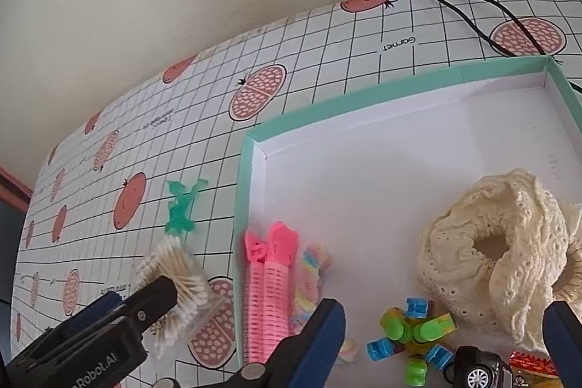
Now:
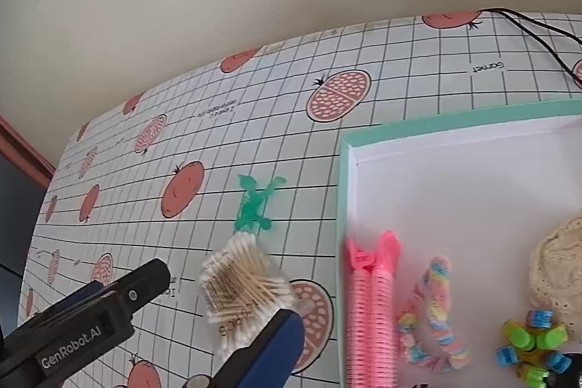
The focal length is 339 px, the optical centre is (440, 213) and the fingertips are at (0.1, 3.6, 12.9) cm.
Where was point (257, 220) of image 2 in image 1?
[183, 223]
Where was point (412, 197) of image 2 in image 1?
[312, 185]
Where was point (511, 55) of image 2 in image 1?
[424, 28]
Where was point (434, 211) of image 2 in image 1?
[332, 197]
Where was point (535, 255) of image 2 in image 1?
[423, 236]
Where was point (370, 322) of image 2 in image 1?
[262, 314]
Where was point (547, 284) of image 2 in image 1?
[434, 268]
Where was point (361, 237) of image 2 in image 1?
[261, 230]
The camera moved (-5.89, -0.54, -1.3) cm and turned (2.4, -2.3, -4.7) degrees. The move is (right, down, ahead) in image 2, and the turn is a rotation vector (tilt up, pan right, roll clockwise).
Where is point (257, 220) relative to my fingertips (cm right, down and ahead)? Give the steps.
In image 1: (183, 223)
Lens distortion: too large to triangulate
Depth by eye: about 24.6 cm
Right of the camera: about -14.8 cm
Down from the camera: about 0.6 cm
From the fingertips = (right, down, depth) - fingertips = (-14.8, 0.6, 24.6) - (0.1, 3.6, 12.9) = (-14.9, -3.0, 11.7) cm
Between the fingers? no
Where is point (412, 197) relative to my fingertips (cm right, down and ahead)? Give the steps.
In image 1: (312, 185)
Lens distortion: too large to triangulate
Depth by eye: about 24.2 cm
Right of the camera = (x - centre x) * depth / focal length = (412 - 440) * 24.2 / 339 = -2.0 cm
Down from the camera = (y - centre y) * depth / focal length = (197 - 213) * 24.2 / 339 = -1.1 cm
From the fingertips = (right, down, depth) - fingertips = (-2.0, -1.1, 24.2) - (0.1, 3.6, 12.9) = (-2.1, -4.7, 11.3) cm
Between the fingers? no
